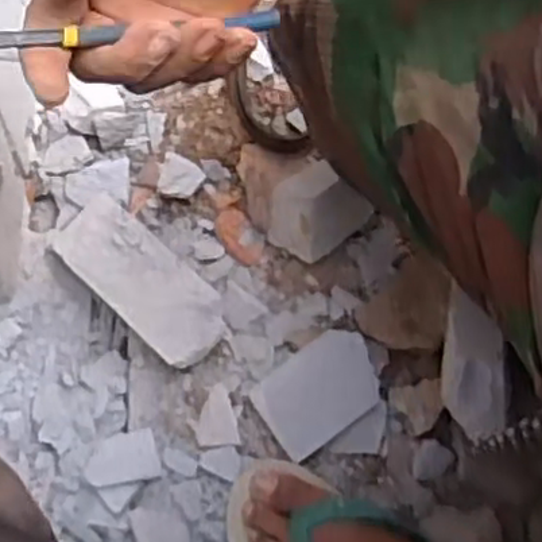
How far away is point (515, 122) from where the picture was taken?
528 millimetres

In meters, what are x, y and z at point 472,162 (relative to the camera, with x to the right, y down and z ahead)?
(0.120, -0.065, 0.516)

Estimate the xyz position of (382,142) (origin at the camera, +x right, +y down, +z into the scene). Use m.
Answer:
(0.075, -0.088, 0.581)

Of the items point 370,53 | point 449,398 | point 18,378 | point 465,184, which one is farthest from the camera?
point 18,378

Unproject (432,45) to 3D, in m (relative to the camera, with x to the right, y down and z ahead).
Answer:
(0.102, -0.142, 0.535)

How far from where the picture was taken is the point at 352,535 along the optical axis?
68.6 centimetres

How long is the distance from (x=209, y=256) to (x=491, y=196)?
38.7 cm

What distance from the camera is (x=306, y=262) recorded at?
83.8cm

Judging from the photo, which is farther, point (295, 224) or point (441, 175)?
point (295, 224)

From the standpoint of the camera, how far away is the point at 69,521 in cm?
76.6

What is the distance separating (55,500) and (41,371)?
120mm

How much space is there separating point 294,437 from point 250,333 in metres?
0.103

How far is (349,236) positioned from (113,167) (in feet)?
0.904

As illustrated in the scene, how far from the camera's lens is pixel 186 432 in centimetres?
79.3

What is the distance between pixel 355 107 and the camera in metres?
0.591

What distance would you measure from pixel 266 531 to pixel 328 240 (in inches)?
10.36

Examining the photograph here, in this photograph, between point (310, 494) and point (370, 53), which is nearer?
point (370, 53)

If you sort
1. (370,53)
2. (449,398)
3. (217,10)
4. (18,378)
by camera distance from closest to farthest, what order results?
(217,10), (370,53), (449,398), (18,378)

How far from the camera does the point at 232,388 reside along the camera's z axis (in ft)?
2.623

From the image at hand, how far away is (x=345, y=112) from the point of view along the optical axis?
23.42 inches

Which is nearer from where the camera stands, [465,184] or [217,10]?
[217,10]

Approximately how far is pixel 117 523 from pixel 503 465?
1.104 ft

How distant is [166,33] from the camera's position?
1.196 feet
